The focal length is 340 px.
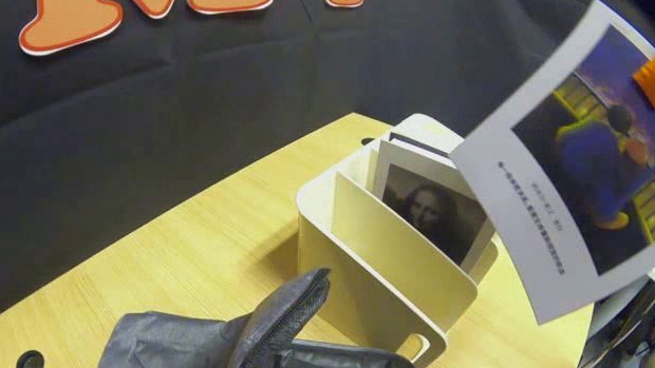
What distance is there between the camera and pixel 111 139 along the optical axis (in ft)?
1.276

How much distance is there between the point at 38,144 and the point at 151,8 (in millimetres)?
241

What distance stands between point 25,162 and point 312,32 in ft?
1.887

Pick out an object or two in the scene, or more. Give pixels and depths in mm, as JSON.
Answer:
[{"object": "table", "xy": [179, 260], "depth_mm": 491}]

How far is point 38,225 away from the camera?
337mm

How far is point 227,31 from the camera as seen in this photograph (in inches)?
18.17

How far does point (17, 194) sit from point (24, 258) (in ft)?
0.440

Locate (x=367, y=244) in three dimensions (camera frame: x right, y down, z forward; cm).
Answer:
(5.4, 8.6, 43.5)

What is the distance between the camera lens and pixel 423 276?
398 mm

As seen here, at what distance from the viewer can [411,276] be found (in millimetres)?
411

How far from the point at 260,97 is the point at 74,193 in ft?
1.268

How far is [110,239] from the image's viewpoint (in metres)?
0.478

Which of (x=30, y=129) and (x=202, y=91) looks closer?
(x=30, y=129)

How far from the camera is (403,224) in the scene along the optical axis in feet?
1.257

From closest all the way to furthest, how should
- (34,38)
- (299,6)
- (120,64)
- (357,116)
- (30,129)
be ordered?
(34,38), (30,129), (120,64), (299,6), (357,116)

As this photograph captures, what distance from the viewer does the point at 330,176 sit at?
15.94 inches

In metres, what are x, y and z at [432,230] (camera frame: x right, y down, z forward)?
(0.130, 0.057, 0.396)

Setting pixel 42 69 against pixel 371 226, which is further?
pixel 371 226
